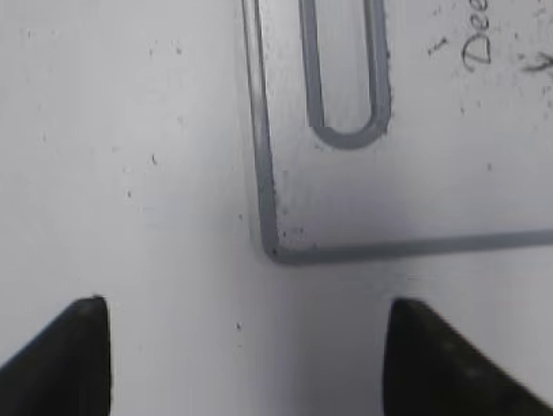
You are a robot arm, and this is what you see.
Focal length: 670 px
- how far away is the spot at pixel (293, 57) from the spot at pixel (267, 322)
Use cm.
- 13.4 centimetres
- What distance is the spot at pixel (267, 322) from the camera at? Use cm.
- 34.6 centimetres
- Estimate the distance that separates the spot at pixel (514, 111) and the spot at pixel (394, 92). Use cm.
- 5.9 centimetres
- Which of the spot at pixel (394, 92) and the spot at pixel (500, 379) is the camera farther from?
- The spot at pixel (394, 92)
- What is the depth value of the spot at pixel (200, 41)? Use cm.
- 32.6 centimetres
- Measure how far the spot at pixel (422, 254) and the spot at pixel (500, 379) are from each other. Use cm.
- 25.2 centimetres
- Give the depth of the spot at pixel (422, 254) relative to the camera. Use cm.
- 34.1 centimetres
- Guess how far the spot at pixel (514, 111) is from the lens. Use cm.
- 33.2 centimetres
